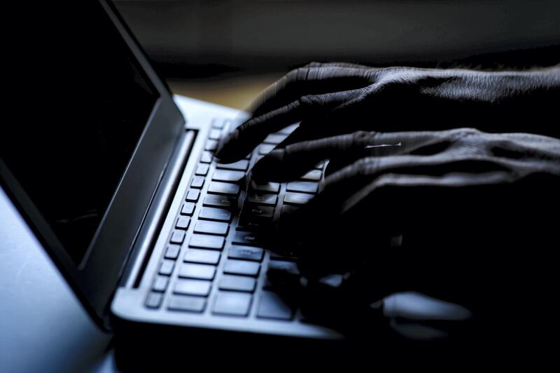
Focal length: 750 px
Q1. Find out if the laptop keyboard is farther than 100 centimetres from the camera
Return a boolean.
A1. false

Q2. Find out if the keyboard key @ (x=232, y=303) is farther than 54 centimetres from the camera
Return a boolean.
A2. false

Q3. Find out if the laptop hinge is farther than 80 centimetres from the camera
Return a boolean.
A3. false

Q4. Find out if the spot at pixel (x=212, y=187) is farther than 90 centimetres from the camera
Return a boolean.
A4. false

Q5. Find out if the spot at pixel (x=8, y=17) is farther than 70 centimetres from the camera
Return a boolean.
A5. false

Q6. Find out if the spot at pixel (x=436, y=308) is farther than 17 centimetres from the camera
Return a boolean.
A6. true

